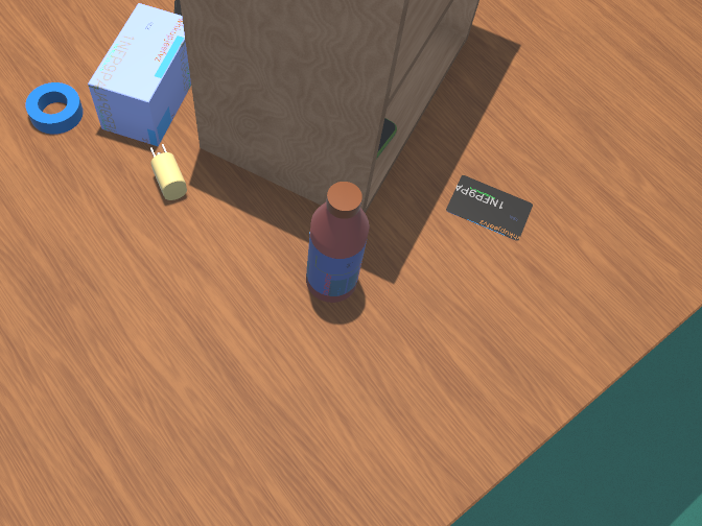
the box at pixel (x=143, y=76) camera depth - 0.803m.
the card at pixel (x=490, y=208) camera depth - 0.858m.
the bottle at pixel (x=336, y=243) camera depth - 0.685m.
